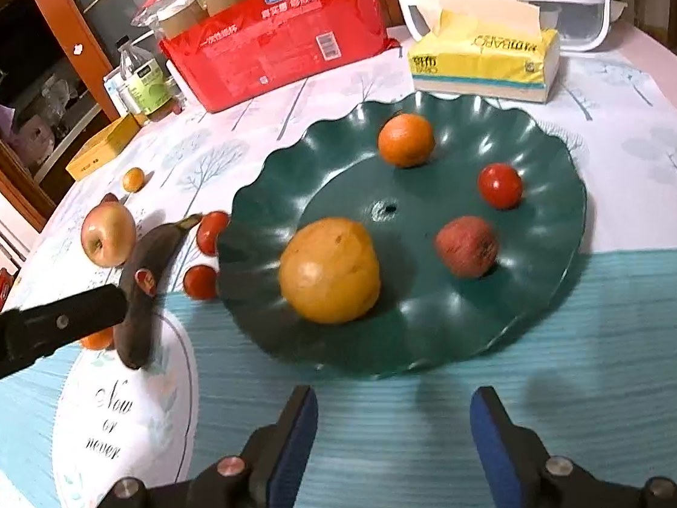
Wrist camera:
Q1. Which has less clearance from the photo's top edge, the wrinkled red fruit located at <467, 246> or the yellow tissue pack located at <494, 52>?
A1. the yellow tissue pack

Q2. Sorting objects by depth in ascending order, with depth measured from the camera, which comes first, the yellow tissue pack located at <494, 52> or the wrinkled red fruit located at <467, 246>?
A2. the wrinkled red fruit

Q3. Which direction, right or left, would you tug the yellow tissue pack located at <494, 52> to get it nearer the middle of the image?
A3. left

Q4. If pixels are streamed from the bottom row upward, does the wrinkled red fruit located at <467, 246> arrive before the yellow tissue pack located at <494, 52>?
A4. yes

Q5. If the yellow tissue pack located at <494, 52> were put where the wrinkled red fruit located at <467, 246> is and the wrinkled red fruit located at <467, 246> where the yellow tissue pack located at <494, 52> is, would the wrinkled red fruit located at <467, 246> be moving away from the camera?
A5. yes

